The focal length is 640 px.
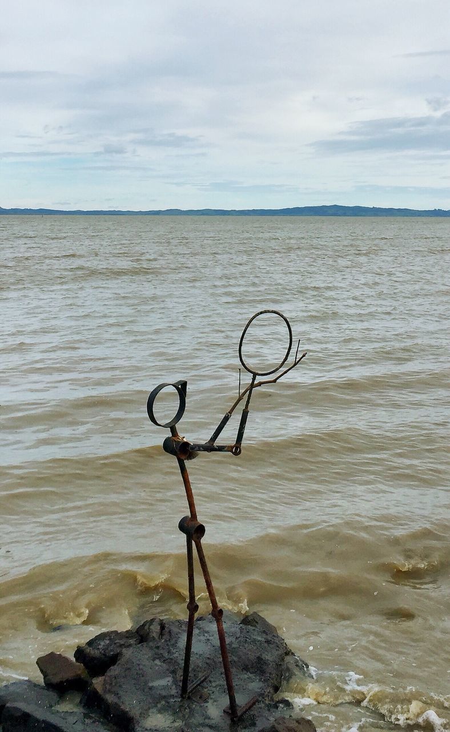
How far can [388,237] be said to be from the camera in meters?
64.4

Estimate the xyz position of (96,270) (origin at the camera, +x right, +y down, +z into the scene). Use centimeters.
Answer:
(-507, -379, 2541)

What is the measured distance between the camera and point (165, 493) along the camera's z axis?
5.57 m

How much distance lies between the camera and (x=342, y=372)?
31.7 ft

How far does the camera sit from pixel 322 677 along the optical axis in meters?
3.28

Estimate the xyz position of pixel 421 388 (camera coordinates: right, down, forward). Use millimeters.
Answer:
(2723, 304, 8883)

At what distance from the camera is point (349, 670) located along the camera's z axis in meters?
3.36

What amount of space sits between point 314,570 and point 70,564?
5.47 ft

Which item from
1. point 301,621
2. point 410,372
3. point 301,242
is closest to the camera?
point 301,621

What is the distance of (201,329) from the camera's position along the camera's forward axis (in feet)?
42.9

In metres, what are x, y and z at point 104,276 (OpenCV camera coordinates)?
(-4.44, -3.30, 23.72)

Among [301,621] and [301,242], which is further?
[301,242]

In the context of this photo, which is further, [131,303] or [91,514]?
[131,303]

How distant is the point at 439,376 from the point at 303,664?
6896mm

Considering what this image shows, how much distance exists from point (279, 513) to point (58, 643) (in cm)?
218

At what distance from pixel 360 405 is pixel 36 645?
5400 millimetres

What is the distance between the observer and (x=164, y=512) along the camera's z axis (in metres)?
5.20

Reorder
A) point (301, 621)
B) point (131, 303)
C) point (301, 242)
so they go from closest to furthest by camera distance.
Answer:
point (301, 621)
point (131, 303)
point (301, 242)

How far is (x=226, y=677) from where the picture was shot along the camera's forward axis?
2670mm

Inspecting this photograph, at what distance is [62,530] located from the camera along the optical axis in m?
4.87

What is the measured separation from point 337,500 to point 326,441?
139cm

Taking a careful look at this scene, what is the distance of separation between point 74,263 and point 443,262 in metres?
18.4

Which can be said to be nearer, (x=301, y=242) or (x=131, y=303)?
(x=131, y=303)
